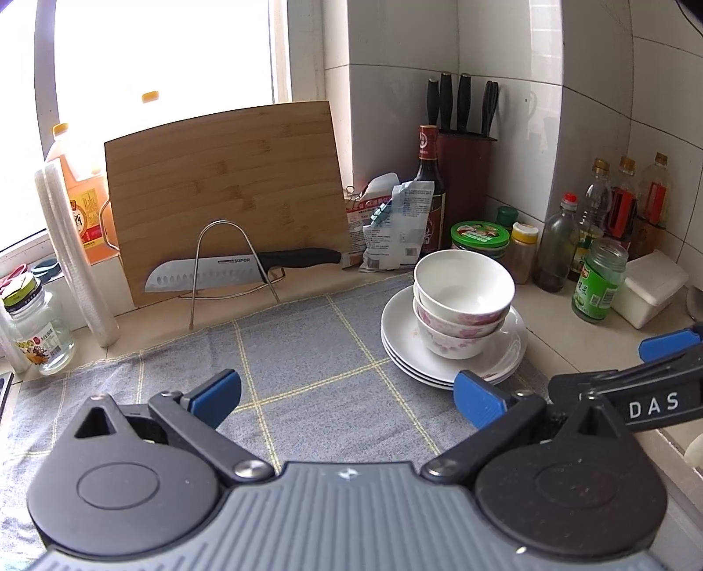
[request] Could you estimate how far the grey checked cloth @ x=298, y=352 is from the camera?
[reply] Close to 407 mm.
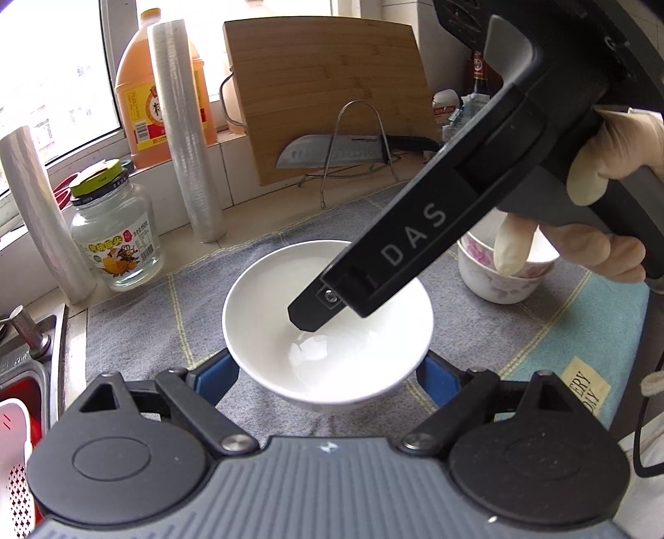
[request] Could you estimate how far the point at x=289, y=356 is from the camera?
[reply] Close to 172 mm.
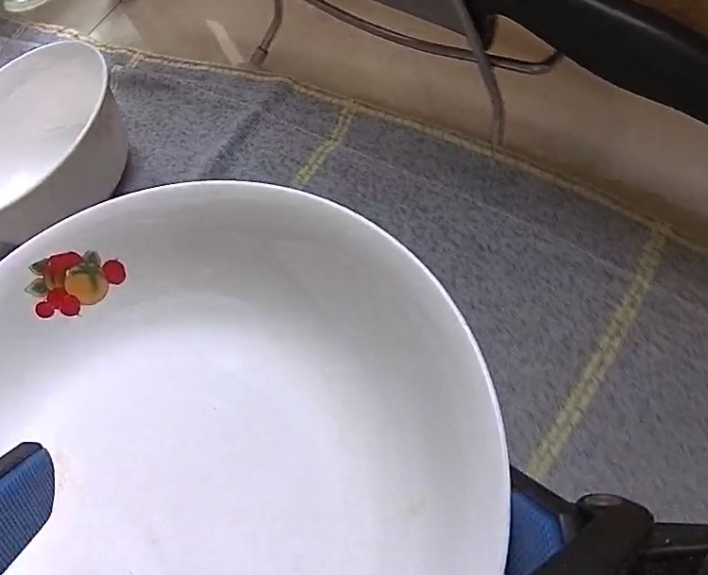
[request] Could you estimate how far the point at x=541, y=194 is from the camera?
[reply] Close to 262 mm.
